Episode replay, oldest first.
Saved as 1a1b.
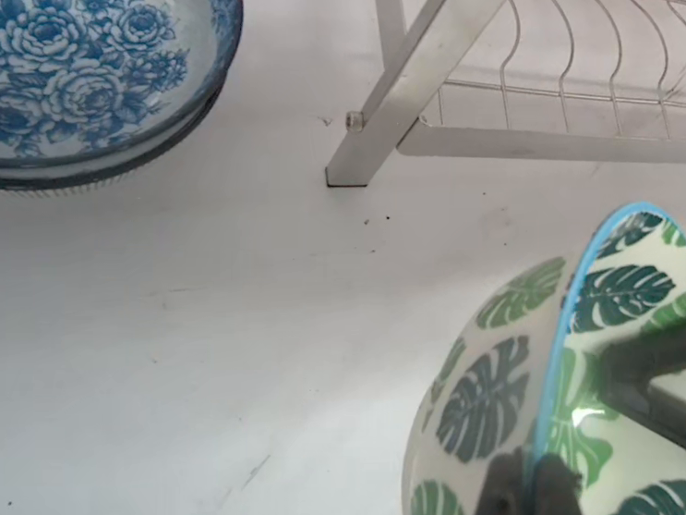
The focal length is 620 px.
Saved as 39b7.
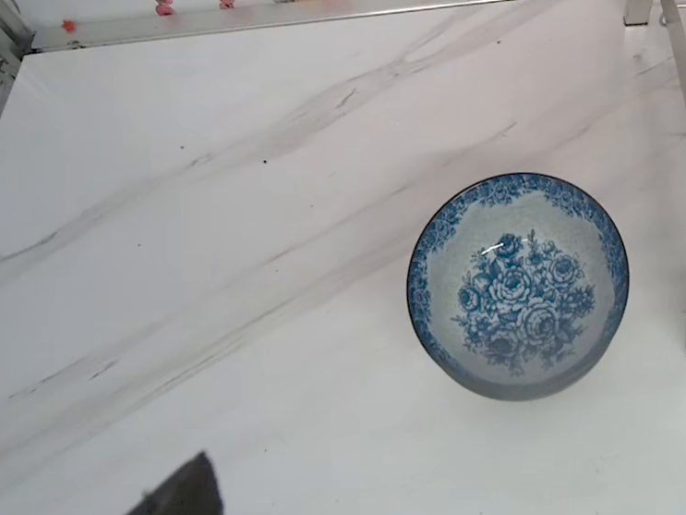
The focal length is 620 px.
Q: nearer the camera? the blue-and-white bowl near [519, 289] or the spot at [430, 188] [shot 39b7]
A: the blue-and-white bowl near [519, 289]
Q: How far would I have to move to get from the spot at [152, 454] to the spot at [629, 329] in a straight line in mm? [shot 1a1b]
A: 182 millimeters
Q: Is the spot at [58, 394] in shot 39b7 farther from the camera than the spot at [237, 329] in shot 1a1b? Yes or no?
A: yes
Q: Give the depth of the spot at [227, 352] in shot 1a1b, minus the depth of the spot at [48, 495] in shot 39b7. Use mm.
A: -144 millimeters
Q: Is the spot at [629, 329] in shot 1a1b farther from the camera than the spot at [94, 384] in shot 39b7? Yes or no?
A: no
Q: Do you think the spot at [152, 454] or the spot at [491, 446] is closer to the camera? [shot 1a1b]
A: the spot at [491, 446]
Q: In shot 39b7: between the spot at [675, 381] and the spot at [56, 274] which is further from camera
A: the spot at [56, 274]
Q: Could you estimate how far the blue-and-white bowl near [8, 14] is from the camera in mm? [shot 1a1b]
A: 264 millimeters
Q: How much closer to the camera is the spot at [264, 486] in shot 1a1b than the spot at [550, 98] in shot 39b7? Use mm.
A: 169 millimeters
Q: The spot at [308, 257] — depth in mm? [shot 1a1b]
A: 303 millimeters
